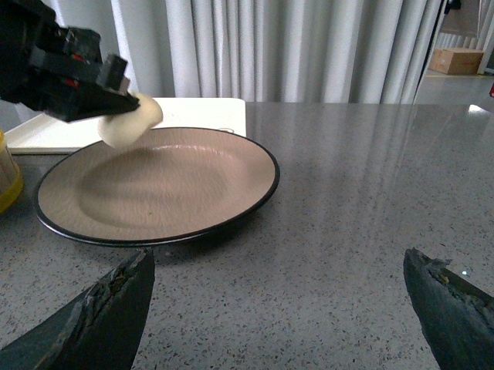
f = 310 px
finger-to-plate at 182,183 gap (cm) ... 24.6
